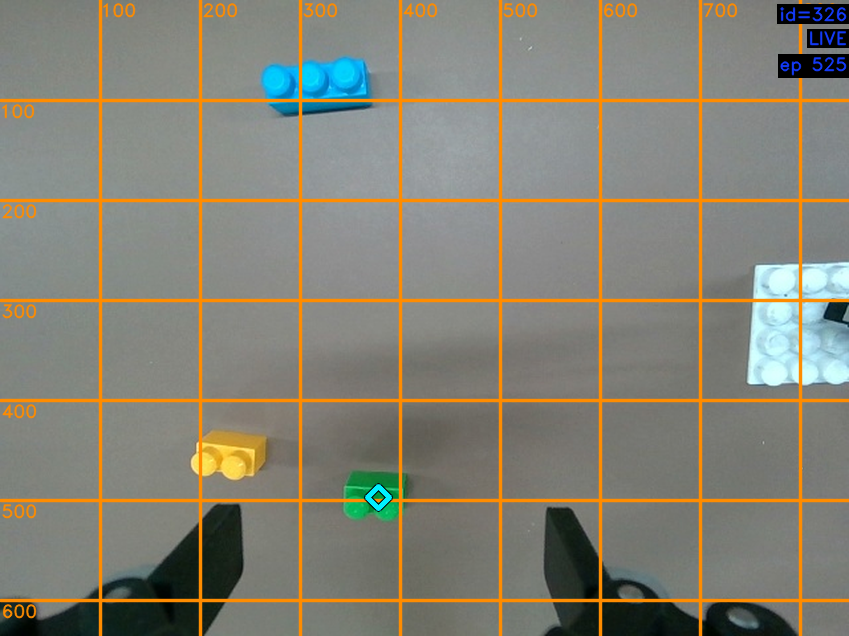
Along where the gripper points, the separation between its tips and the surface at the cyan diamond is 36.1cm.
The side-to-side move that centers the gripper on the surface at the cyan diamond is 4.3cm to the left.
